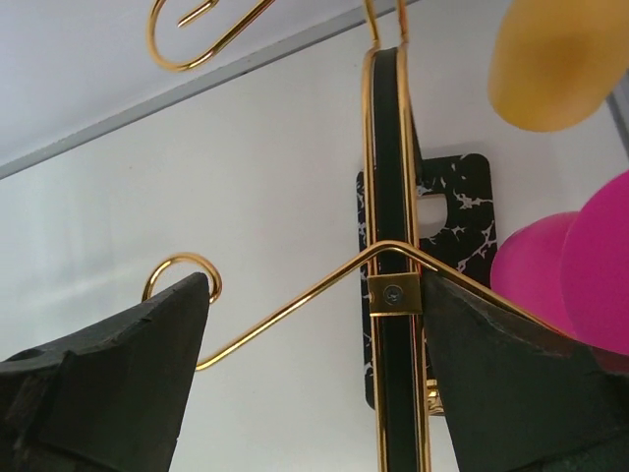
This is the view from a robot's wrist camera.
1. distance from camera to the spot at pixel column 222, row 348? Tell me briefly.
Maybe 469 mm.
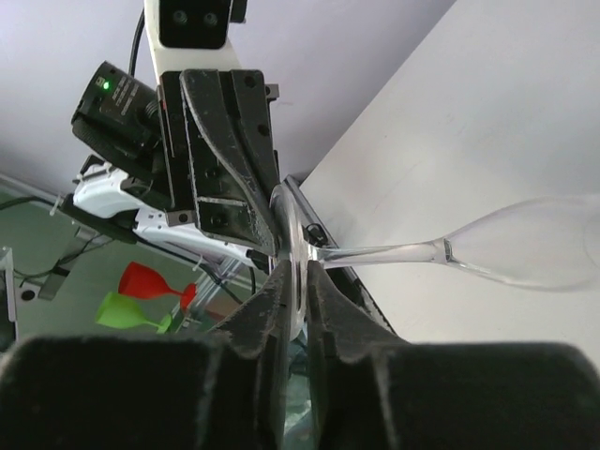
2. distance from camera to the spot at pixel column 0, row 287? Tell me briefly.
Maybe 575 mm.
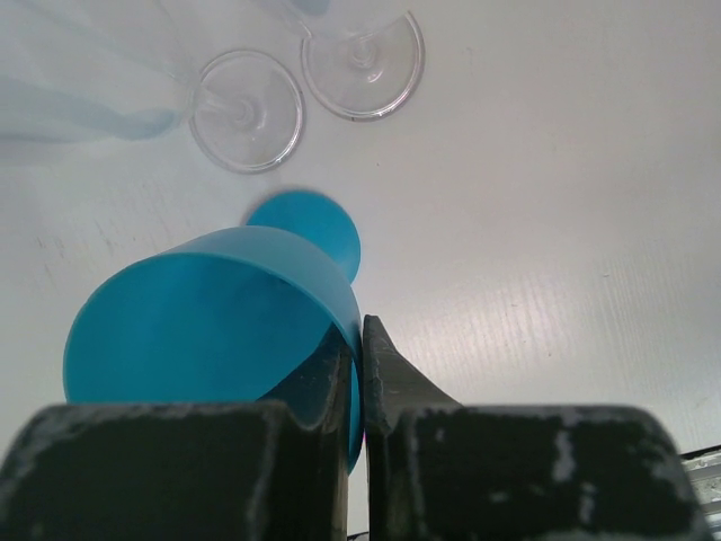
3. distance from camera to the spot at pixel column 286, row 388? Tell me briefly.
Maybe 86 mm.
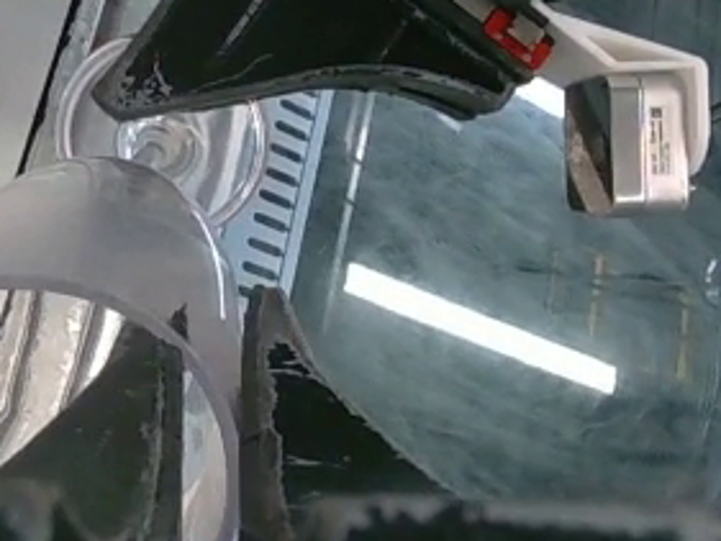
4. distance from camera to the spot at pixel column 573, row 170? Tell me briefly.
Maybe 322 mm.
